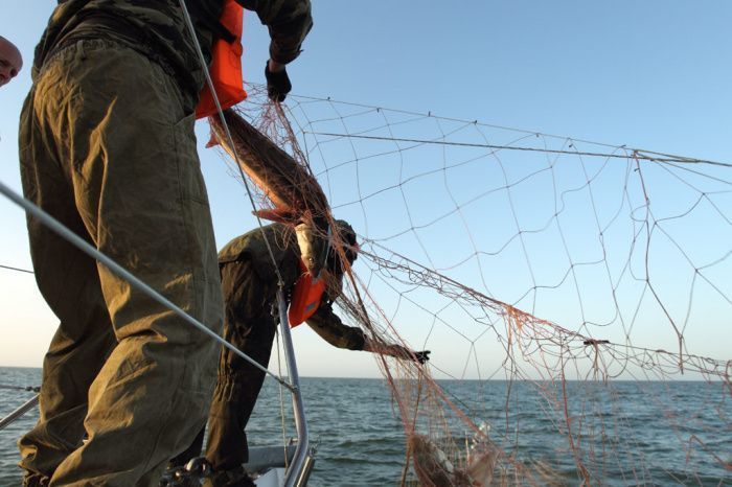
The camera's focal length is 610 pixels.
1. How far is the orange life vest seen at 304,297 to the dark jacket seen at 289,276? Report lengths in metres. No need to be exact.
0.1 meters
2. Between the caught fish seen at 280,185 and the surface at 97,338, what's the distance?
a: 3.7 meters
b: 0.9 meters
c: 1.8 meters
b: 0.9 meters
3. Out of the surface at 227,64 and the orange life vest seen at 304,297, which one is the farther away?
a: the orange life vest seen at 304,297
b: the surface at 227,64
a: the orange life vest seen at 304,297
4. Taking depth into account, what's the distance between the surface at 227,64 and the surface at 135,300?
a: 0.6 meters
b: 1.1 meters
a: 0.6 meters
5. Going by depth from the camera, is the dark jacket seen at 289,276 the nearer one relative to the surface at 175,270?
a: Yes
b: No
b: No
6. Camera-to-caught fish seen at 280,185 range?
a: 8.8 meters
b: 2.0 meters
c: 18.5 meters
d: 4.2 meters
b: 2.0 meters
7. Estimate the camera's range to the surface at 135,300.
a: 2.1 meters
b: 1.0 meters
b: 1.0 meters
